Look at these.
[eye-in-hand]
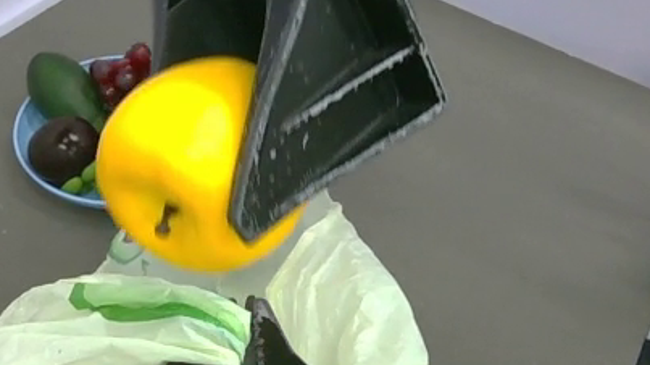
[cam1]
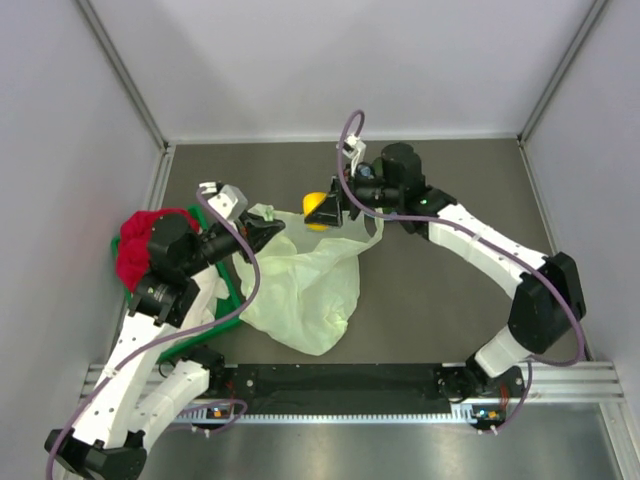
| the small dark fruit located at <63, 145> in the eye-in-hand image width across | 0.062 m. |
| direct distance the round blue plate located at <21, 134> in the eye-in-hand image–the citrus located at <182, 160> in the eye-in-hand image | 0.435 m. |
